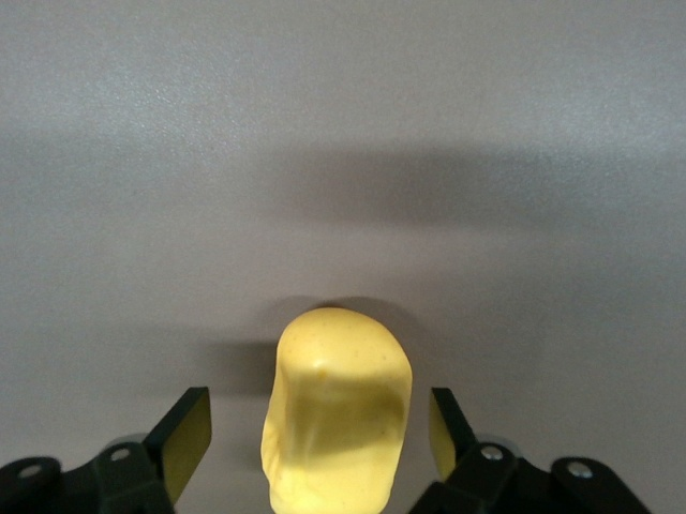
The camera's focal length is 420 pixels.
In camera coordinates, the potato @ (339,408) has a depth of 13.9 cm.
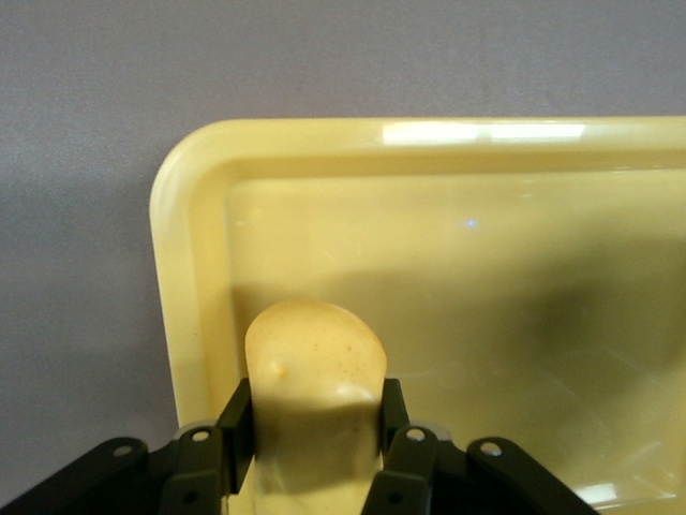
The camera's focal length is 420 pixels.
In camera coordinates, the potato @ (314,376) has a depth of 13.2 cm.
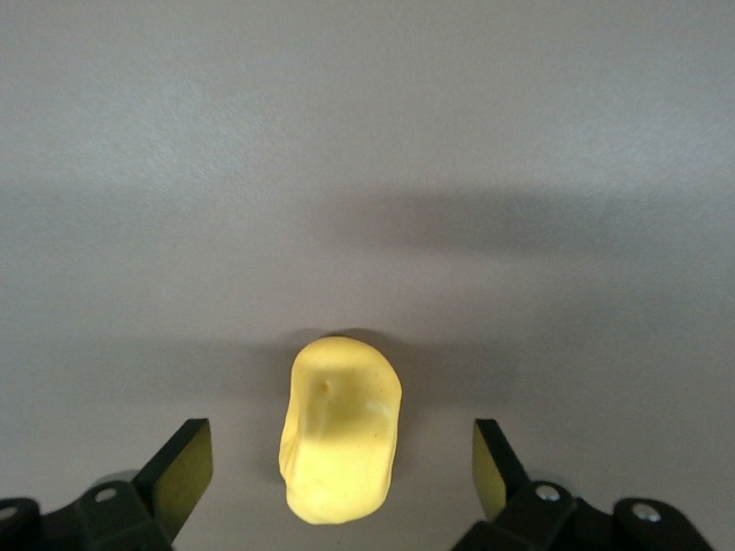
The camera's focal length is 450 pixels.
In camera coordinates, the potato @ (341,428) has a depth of 18.5 cm.
